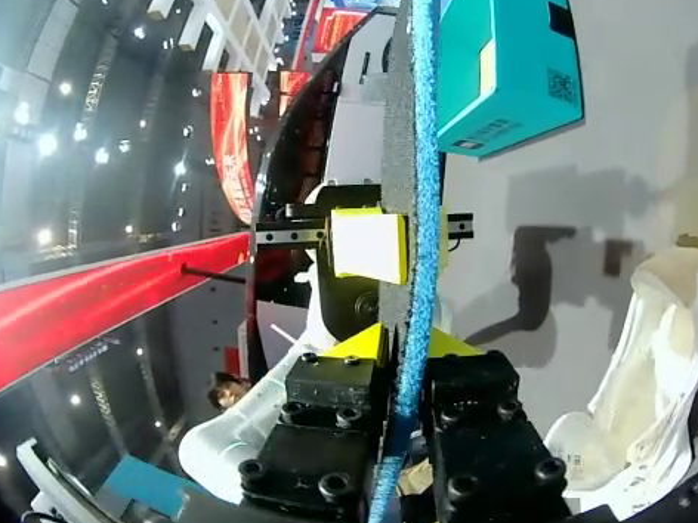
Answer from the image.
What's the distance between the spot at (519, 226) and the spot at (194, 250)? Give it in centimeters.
728.2 centimeters
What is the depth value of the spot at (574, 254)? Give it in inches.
12.9 inches
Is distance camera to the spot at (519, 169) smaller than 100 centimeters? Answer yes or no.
yes
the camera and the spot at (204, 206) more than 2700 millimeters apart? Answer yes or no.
yes
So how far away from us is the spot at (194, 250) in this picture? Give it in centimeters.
664.4 centimeters
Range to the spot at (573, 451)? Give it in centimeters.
14.2 centimeters
